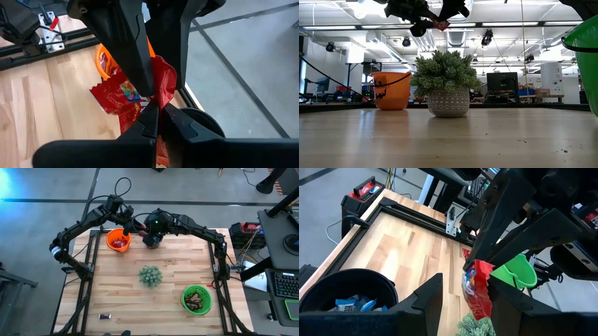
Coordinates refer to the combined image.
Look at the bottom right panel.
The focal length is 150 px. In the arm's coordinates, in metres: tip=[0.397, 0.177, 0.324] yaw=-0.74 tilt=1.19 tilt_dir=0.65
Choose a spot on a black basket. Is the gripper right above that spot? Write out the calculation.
Black basket: pixel (343, 287)
Spot straight below the gripper: (463, 279)
Offset right in the image ≈ -0.138 m
Offset up in the image ≈ 0.104 m (as if seen from straight overhead; perspective puts the point's pixel below the landing spot)
Image right, in the arm's axes = (cos(yaw), sin(yaw)) = (cos(-0.74), sin(-0.74)) = (0.738, -0.674)
Image up, in the arm's axes = (-sin(yaw), cos(yaw)) = (0.674, 0.738)
Move = offset right × image right + offset up × image up = -0.138 × (0.738, -0.674) + 0.104 × (0.674, 0.738) = (-0.032, 0.170) m
Goal = tip + move = (0.397, 0.177) + (-0.032, 0.170) = (0.365, 0.347) m
Length of the move = √((-0.032)² + 0.170²) = 0.173 m
Lined up (within 0.02 m)? 0.173 ≥ 0.02, so no
